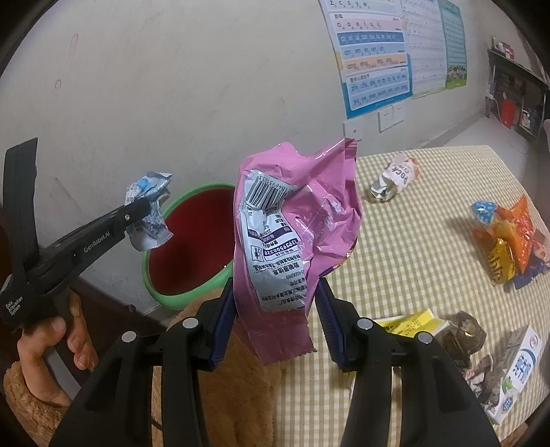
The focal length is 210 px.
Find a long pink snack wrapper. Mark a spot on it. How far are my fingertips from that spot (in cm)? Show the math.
Where the fingertips would meet: pixel (277, 290), depth: about 12.9 cm
Long pink snack wrapper: pixel (316, 235), depth: about 10.2 cm
Forward = object depth - fingertip depth = 10.2 - 12.9 = -2.7 cm
Right of the fingertips: about 1.9 cm
Down from the fingertips: about -3.5 cm
Total distance = sqrt(forward^2 + right^2 + down^2) = sqrt((-2.7)^2 + 1.9^2 + (-3.5)^2) = 4.8 cm
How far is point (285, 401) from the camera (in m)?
0.173
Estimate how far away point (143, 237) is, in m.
0.193
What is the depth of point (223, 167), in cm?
52.5
